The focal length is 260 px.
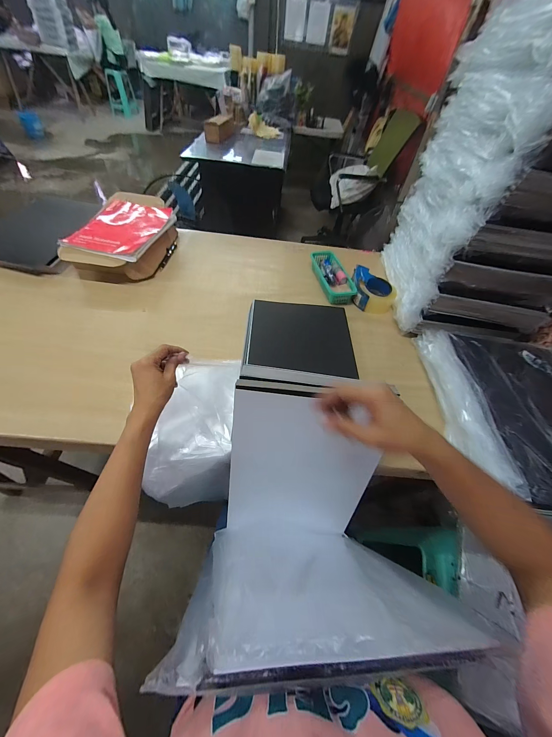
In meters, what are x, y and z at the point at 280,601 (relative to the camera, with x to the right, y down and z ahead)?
(0.006, 0.273, 0.308)

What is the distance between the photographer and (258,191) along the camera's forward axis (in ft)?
7.494

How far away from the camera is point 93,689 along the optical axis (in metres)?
0.205

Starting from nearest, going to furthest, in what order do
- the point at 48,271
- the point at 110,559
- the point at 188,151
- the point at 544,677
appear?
the point at 544,677
the point at 110,559
the point at 48,271
the point at 188,151

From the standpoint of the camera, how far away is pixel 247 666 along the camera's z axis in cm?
20.8

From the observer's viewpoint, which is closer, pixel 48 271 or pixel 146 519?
pixel 48 271

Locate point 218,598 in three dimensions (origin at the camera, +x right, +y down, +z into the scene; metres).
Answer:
(-0.066, 0.264, 0.302)

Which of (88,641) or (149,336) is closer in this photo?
(88,641)

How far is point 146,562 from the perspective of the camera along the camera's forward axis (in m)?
1.137

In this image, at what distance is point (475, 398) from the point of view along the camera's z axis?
52.2cm

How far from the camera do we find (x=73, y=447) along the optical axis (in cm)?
55.6

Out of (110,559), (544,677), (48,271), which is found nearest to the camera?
(544,677)

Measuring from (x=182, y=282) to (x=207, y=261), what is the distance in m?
0.144

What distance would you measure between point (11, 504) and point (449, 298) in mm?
1924

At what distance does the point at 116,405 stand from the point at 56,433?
113 millimetres

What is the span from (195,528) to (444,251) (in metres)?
1.454

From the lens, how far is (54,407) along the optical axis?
553 mm

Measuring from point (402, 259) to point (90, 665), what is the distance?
1.014m

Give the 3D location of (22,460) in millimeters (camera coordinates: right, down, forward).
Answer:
(-995, 361, 1031)

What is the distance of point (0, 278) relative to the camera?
0.776 meters

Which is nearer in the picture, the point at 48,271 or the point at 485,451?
the point at 485,451

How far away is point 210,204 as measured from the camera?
2.333m

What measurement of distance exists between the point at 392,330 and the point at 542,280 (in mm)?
325
